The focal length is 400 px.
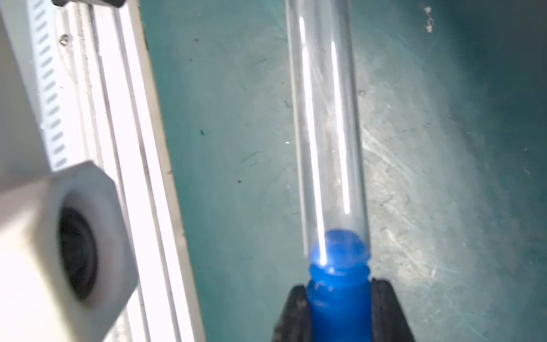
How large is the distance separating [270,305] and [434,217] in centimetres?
11.2

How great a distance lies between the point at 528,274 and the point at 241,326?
0.167 m

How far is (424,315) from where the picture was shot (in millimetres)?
204

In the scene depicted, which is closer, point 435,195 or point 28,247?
point 28,247

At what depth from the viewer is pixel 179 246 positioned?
29.8 centimetres

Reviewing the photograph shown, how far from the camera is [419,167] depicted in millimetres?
197

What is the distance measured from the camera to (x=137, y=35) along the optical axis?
31.4cm

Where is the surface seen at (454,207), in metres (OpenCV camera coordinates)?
(0.087, 0.016, 0.189)

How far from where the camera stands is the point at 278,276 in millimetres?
252

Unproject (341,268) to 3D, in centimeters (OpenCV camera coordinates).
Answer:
(1.5, 1.9, 9.1)

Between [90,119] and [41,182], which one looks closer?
[41,182]

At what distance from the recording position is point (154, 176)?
310mm

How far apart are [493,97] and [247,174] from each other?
0.150 m

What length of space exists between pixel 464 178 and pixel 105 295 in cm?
15.7

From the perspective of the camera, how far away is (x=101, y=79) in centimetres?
34.1

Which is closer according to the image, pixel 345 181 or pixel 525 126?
pixel 345 181

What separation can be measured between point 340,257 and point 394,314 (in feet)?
0.049

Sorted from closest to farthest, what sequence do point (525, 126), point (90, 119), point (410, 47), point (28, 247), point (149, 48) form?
point (28, 247)
point (525, 126)
point (410, 47)
point (149, 48)
point (90, 119)

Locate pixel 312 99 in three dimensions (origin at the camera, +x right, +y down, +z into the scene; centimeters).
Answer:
(0.9, -1.5, 8.9)

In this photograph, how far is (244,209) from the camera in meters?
0.264

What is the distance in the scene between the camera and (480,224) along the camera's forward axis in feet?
0.602

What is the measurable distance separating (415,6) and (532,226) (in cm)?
11.1

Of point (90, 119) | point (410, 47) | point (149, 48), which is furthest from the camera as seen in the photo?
point (90, 119)
